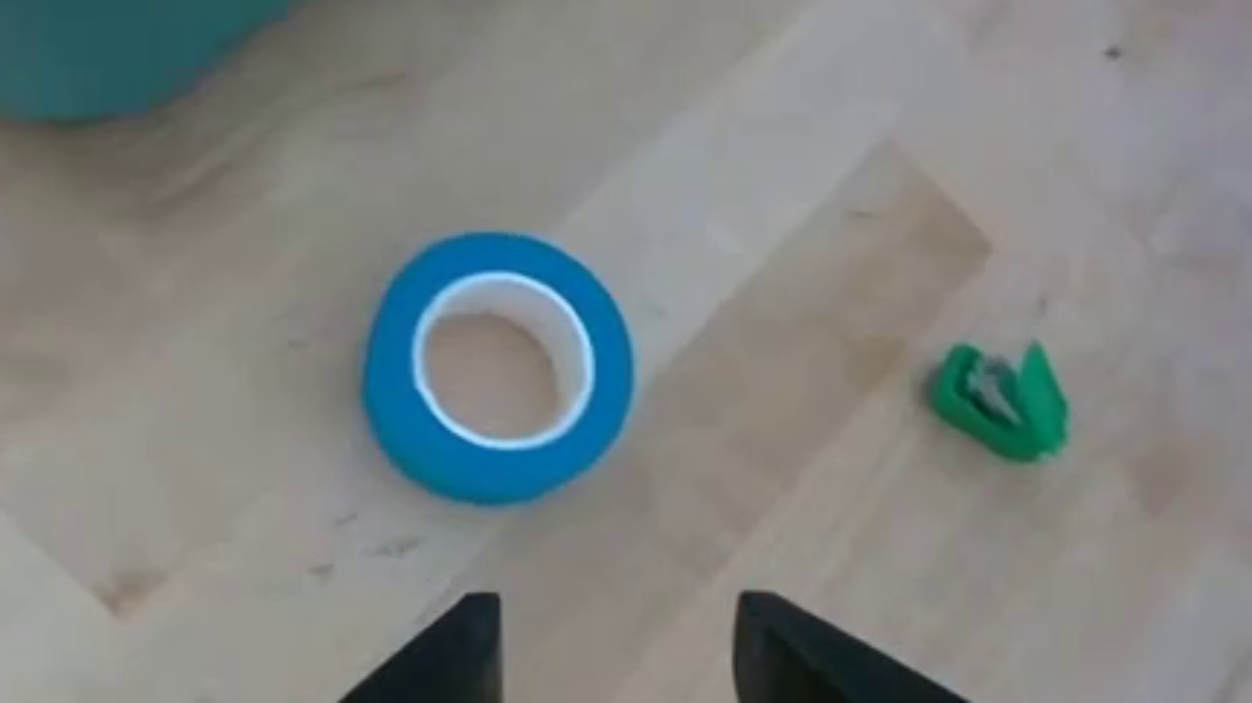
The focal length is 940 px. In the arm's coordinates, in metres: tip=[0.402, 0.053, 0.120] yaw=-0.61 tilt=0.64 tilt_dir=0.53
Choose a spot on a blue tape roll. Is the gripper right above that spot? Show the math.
Blue tape roll: at (503, 274)
Spot straight below the gripper: (422, 650)
Error right in the picture ≈ 0.012 m
Error up in the picture ≈ 0.085 m
Picture right, in the arm's axes = (cos(yaw), sin(yaw)) = (cos(-0.61), sin(-0.61)) = (0.820, -0.573)
Picture up, in the arm's axes = (-sin(yaw), cos(yaw)) = (0.573, 0.820)
Move = error right × picture right + error up × picture up = 0.012 × (0.820, -0.573) + 0.085 × (0.573, 0.820) = (0.059, 0.063) m
New position = tip + move = (0.402, 0.053) + (0.059, 0.063) = (0.461, 0.116) m
Distance to move = √(0.059² + 0.063²) = 0.086 m
Lined up (within 0.02 m)? 0.086 ≥ 0.02, so no
